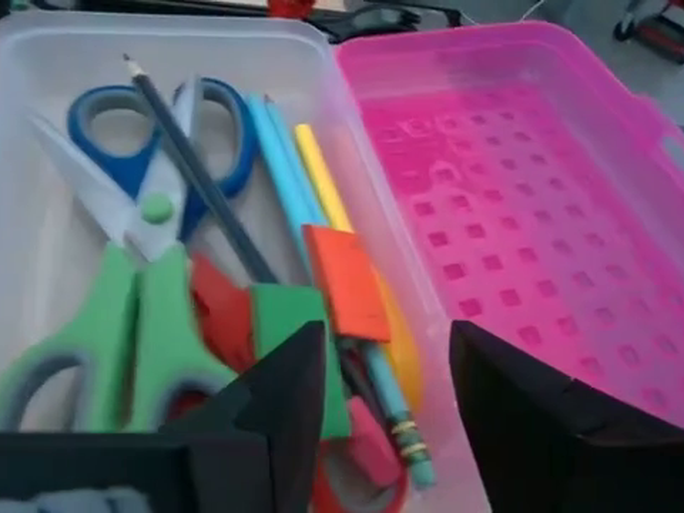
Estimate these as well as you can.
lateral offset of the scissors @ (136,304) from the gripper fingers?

7 cm left.

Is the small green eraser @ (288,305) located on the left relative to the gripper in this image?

Yep.

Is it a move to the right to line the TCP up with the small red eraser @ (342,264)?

Nope.

